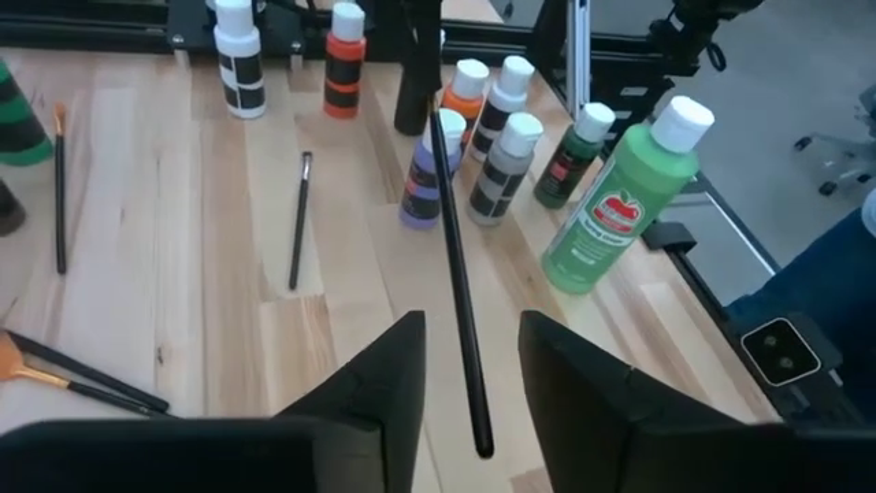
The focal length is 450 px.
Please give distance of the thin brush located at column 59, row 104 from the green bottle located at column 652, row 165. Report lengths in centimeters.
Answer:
45.9
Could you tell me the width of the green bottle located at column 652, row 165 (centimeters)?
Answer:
4.8
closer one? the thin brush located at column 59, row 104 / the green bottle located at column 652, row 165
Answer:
green bottle
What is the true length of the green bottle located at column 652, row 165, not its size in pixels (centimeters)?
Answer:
16.5
